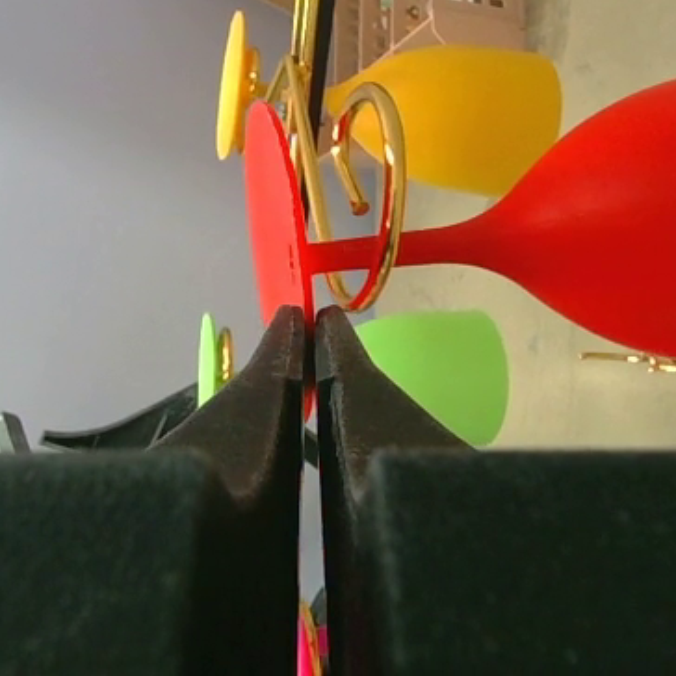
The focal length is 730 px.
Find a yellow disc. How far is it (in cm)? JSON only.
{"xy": [236, 64], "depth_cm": 34.4}
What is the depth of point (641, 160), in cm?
16.3
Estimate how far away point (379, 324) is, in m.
0.427
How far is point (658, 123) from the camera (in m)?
0.167
